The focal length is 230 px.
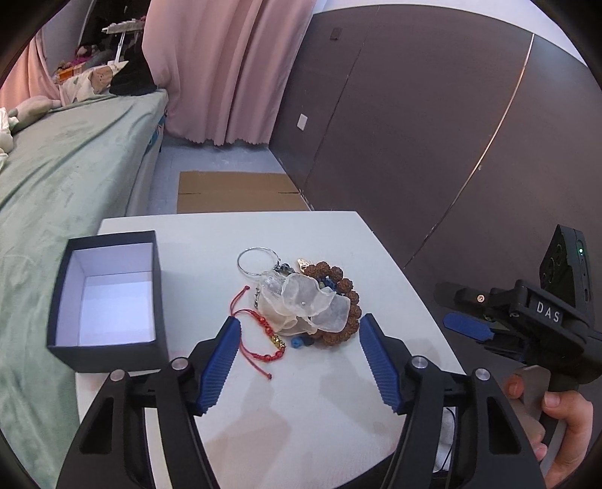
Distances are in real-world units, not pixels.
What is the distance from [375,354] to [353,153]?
95.1cm

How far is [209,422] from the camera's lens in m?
0.143

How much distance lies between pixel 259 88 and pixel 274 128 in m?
0.379

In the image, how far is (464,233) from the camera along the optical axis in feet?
1.725

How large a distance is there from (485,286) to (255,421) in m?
0.628

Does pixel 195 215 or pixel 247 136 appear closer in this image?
pixel 195 215

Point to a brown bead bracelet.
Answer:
[355,312]

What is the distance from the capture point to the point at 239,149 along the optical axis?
5.078 feet

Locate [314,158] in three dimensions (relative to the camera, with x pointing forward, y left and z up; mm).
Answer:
(1149, -72, 529)

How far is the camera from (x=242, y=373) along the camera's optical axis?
0.184 m

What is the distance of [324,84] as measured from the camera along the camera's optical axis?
977 mm

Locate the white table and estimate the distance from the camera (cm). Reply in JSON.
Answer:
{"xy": [309, 394], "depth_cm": 18.7}

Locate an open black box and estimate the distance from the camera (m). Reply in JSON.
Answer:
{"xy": [107, 296], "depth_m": 0.176}

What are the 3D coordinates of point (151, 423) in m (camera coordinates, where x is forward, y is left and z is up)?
(0.121, 0.121, -0.135)

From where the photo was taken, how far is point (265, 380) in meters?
0.186

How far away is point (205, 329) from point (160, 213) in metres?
0.909

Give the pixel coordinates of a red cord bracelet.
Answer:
(260, 331)

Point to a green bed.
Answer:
(56,169)

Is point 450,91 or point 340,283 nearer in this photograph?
point 340,283

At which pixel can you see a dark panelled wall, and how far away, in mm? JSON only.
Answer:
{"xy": [432, 131], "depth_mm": 556}

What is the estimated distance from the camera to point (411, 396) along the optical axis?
5.9 cm

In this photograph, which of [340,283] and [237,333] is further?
[340,283]

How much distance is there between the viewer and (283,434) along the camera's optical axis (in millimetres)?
154
